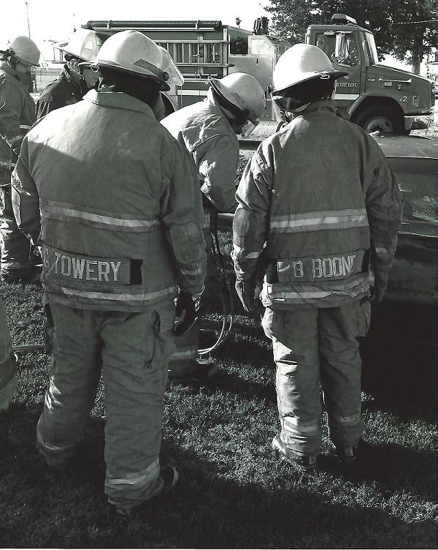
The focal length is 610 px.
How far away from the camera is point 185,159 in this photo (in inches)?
102

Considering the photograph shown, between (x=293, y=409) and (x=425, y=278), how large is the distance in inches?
48.1

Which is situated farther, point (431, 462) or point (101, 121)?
point (431, 462)

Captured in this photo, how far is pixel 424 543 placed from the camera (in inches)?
106

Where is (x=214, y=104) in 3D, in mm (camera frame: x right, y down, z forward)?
(-26, -1102, 3975)

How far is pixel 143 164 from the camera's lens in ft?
8.09

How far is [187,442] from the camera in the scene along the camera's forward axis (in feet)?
11.0

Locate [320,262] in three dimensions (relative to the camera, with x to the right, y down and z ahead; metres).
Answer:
(0.49, -0.06, 2.93)

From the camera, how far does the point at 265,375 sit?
4109mm

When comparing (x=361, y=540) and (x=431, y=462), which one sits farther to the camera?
(x=431, y=462)

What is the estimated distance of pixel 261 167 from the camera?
2943 millimetres

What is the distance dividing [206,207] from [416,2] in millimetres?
29328

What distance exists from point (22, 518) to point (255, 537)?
1025mm

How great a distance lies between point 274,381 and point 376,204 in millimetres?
1499

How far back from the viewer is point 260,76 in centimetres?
1709

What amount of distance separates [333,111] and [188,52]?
47.2ft

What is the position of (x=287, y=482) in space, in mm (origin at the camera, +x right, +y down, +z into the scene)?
(341, 1033, 3055)

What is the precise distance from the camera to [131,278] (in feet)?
8.43

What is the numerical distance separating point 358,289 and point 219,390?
4.27 ft

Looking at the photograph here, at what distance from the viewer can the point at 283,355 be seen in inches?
122
